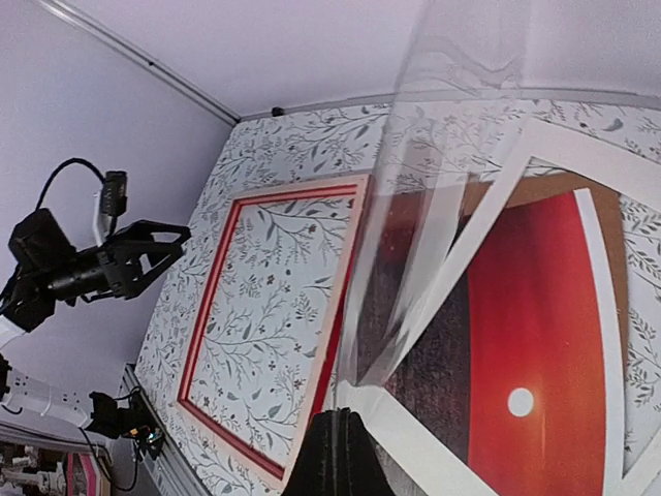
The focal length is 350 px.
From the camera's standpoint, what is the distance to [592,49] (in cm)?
26.8

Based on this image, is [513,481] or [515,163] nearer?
[513,481]

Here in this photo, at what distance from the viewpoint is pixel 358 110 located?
1.835 feet

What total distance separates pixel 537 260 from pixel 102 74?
2.985 feet

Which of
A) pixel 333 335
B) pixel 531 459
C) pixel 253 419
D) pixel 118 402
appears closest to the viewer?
pixel 531 459

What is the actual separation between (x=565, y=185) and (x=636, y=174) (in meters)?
0.082

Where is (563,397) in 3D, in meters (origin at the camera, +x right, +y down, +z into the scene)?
(0.203, 0.133, 0.244)

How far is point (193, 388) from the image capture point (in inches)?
22.94

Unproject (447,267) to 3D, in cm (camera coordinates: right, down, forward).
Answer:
(12.4, 2.2, 36.5)

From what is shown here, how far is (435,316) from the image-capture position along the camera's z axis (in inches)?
13.94

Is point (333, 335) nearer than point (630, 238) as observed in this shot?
No

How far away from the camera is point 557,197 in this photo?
0.309 meters

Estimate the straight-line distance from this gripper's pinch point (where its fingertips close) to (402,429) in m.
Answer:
0.281

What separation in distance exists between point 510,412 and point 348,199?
1.140 feet

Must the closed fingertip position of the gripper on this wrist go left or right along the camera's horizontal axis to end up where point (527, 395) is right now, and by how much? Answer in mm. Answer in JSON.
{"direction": "right", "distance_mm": 175}

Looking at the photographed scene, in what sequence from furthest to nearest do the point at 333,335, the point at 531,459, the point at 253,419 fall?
the point at 253,419 > the point at 333,335 > the point at 531,459

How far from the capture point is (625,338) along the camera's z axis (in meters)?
0.226

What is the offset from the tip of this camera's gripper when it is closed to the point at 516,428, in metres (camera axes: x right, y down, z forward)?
(0.166, 0.112, 0.166)

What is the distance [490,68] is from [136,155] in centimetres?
77.2

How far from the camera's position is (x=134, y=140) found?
28.91 inches

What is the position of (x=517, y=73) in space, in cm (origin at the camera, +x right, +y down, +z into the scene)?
(22.7, -21.1, 35.5)

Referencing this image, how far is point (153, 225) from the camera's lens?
0.435 m

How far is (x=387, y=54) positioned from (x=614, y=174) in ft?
1.101

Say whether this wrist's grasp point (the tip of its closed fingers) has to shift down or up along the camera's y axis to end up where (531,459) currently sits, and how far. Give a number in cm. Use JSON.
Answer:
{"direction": "down", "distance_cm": 13.7}

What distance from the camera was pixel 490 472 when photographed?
0.842 ft

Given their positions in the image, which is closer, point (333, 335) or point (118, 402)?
point (333, 335)

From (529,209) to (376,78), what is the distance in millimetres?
324
